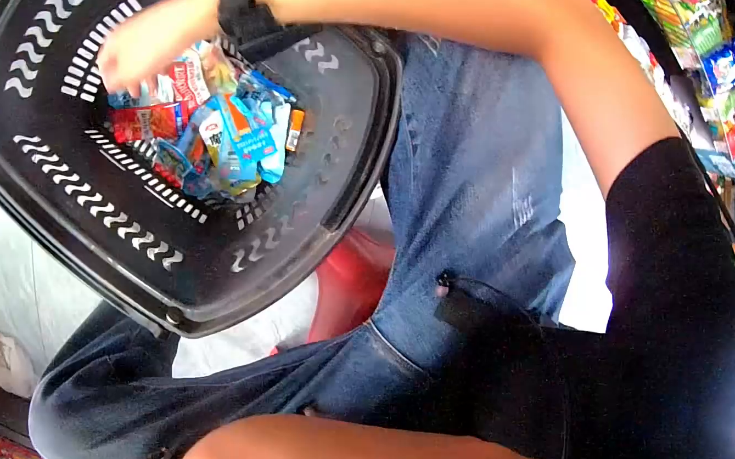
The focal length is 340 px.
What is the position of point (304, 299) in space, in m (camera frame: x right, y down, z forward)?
(-0.146, 0.167, 0.775)

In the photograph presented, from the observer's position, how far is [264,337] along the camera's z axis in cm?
73.9

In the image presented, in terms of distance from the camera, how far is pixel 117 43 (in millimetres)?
177

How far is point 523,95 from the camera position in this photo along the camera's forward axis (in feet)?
0.744

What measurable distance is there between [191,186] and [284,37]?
1.345 ft

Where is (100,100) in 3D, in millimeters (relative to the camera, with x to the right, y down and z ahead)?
(-480, -237, 434)

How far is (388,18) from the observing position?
0.173 m

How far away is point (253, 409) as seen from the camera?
9.72 inches

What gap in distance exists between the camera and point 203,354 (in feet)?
2.271

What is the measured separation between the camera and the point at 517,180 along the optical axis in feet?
0.851

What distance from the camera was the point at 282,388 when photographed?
0.873ft

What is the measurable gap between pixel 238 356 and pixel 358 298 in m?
0.445

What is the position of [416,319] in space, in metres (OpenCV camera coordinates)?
(0.045, 0.080, 0.292)

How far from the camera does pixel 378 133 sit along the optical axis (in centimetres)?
31.1
